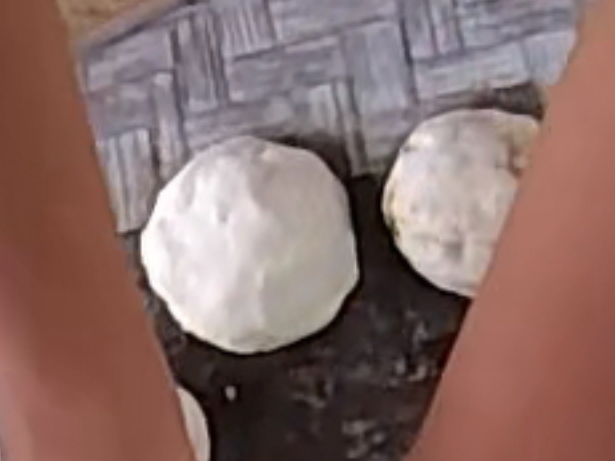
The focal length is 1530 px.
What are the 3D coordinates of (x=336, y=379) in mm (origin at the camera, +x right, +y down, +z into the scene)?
(13, 65, 676)

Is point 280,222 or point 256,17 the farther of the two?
point 256,17

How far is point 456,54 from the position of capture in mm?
702

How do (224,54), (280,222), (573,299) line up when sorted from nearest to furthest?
1. (573,299)
2. (280,222)
3. (224,54)

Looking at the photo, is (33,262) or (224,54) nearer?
(33,262)

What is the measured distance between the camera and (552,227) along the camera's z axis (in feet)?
1.32

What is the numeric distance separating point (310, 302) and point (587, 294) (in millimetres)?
282

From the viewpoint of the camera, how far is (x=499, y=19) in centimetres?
70.2

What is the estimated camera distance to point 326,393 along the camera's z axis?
0.68 metres

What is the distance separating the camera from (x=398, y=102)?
701 mm

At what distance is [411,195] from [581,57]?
0.763 ft

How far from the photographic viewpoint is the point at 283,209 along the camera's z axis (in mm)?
645

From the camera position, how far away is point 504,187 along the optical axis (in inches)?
24.77

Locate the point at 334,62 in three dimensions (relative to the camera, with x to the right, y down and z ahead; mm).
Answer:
(12, -78, 708)

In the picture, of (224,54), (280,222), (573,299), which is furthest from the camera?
(224,54)

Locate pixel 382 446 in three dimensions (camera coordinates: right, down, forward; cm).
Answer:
(3.3, 9.3, 66.9)

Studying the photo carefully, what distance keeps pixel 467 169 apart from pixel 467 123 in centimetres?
2.0

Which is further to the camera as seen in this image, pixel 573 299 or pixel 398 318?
pixel 398 318

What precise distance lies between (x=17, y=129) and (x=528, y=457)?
0.514ft

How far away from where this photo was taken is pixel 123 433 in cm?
38.0

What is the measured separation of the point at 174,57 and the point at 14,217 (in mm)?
332

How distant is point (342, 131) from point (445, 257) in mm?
92

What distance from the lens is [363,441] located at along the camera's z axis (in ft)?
2.20
